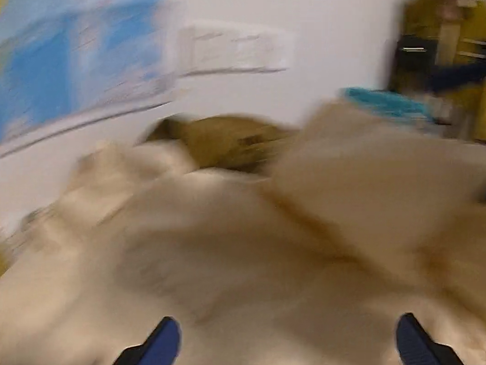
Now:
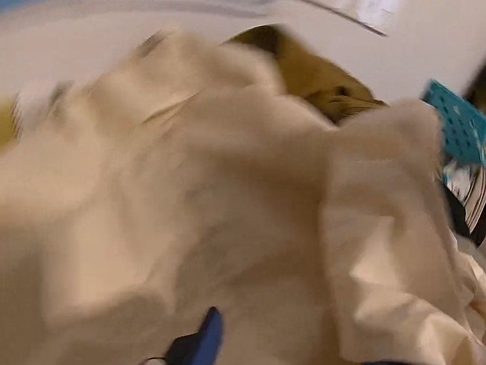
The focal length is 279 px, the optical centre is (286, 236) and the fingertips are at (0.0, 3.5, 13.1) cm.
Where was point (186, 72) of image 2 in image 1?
[119, 177]
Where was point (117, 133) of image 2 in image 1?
[82, 240]
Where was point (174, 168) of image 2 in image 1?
[130, 255]
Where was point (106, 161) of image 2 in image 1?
[80, 263]
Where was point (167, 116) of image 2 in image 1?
[115, 217]
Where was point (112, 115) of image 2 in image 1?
[75, 226]
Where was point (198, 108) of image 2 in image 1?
[136, 203]
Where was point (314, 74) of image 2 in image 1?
[219, 140]
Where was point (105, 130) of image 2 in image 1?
[74, 240]
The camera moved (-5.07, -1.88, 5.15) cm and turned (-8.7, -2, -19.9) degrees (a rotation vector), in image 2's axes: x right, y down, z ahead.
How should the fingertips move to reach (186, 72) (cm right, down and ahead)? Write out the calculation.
Match in image 1: (119, 177)
Lens distortion: too large to triangulate
Depth: about 20.0 cm
Right of the camera: about -8.7 cm
Down from the camera: about -14.2 cm
From the fingertips = (right, down, depth) - fingertips = (-8.7, -14.2, 20.0) - (0.0, 3.5, 13.1) = (-8.7, -17.7, 6.9) cm
Is that point where the fingertips would close? no
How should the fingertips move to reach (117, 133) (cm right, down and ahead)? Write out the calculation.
Match in image 1: (82, 240)
Lens distortion: too large to triangulate
Depth: about 19.9 cm
Right of the camera: about -14.7 cm
Down from the camera: about -8.9 cm
From the fingertips = (right, down, depth) - fingertips = (-14.7, -8.9, 19.9) - (0.0, 3.5, 13.1) = (-14.7, -12.4, 6.8) cm
Is that point where the fingertips would close? no
